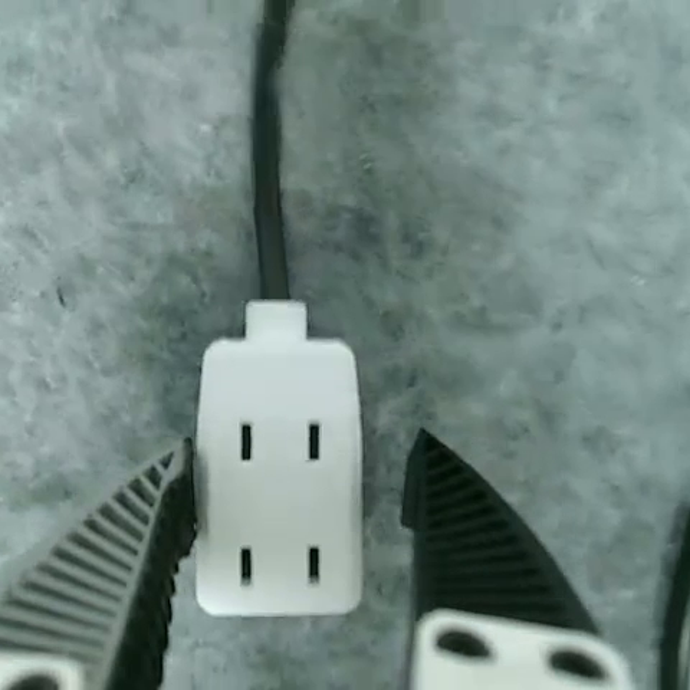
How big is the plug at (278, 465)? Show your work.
Actual size ≈ 5.6 cm
Edges: (278, 301), (278, 614)
Size in pixels = 614 - 301 = 313 px
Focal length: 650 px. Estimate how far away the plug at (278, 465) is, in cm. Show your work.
Depth = focal length · actual size / size in pixels = 650 · 5.6 / 313 = 11.6 cm
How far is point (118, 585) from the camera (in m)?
0.084
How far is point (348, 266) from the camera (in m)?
0.131
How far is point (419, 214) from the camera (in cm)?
13.0
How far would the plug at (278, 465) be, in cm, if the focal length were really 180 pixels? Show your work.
Depth = focal length · actual size / size in pixels = 180 · 5.6 / 313 = 3.2 cm
